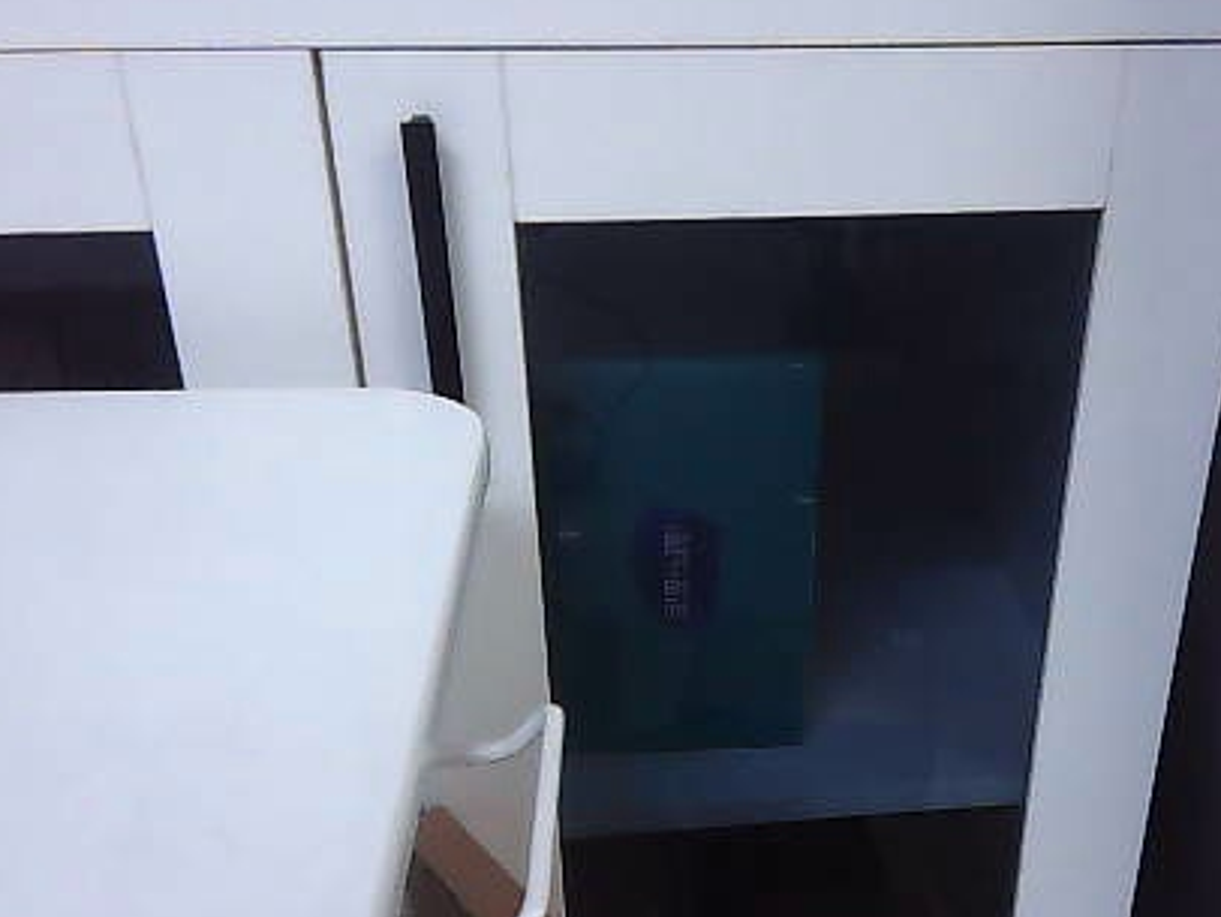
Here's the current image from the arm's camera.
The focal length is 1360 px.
Operator: Would pulling the handle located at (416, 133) to the right bring it closer to the centre of the photo?
[a] yes [b] no
Robot: [a]
Operator: Turning the image 90 degrees counterclockwise, in which half would the handle land, top or bottom?
[a] bottom [b] top
Robot: [a]
